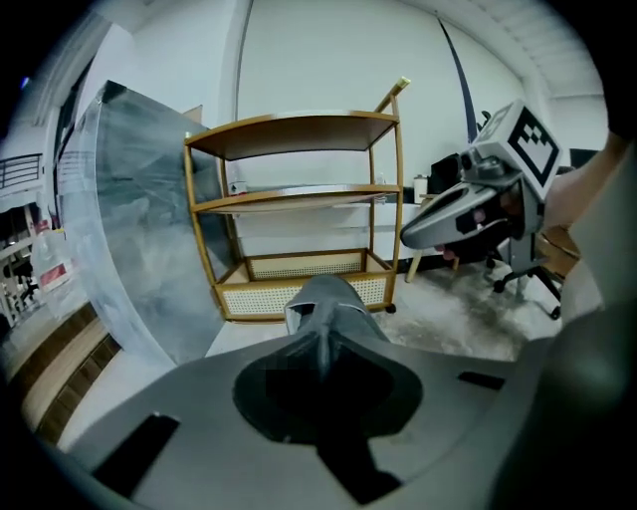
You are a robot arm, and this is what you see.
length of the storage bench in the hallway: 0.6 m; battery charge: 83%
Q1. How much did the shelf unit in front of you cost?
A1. I can't tell its price from the photo.

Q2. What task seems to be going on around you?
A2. Two grippers are being held up to a tiered shelf unit, perhaps to handle it or something on it.

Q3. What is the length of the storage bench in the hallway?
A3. 0.6 m

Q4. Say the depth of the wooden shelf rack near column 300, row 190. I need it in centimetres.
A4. 37.9 cm.

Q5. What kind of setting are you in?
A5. An indoor room with pale walls

